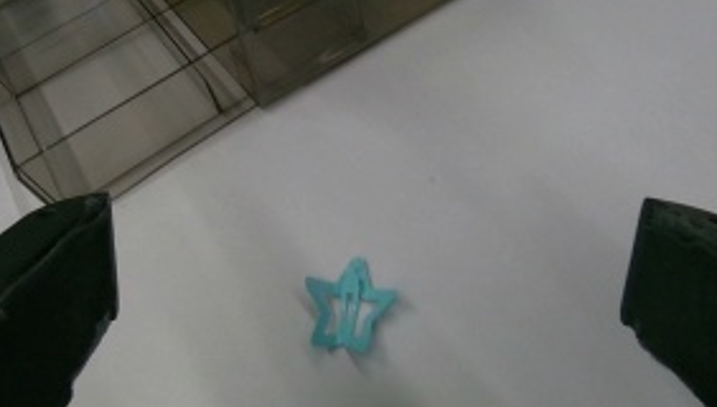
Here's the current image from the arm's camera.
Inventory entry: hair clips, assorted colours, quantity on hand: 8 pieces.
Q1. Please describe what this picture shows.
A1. A teal star-shaped hair clip lies on a white surface between two dark gripper fingers, with a translucent brownish plastic container at the upper left.

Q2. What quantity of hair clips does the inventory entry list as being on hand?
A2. 8 pieces.

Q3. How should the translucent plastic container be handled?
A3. Grip it gently by its firm outer walls to avoid cracking the plastic.

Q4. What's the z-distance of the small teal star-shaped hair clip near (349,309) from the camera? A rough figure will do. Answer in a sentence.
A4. In this image, the depth of the small teal star-shaped hair clip near (349,309) is roughly 15 cm.

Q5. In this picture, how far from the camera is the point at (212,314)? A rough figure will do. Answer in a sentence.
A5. The point at (212,314) appears at a camera distance of 16 cm.

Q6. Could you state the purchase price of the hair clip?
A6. The photo cannot tell.

